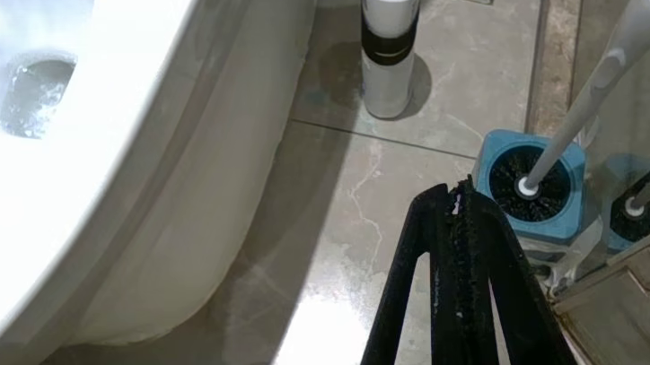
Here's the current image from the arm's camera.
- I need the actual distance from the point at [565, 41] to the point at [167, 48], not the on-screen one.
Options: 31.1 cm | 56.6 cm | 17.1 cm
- 56.6 cm
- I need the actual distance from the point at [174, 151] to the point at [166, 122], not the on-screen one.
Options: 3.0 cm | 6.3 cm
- 3.0 cm
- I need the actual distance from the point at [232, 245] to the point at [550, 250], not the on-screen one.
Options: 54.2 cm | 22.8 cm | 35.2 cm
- 35.2 cm
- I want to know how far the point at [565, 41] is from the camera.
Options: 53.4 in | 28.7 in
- 28.7 in
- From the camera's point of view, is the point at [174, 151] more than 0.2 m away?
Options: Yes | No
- Yes
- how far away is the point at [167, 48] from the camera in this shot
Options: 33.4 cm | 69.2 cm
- 33.4 cm
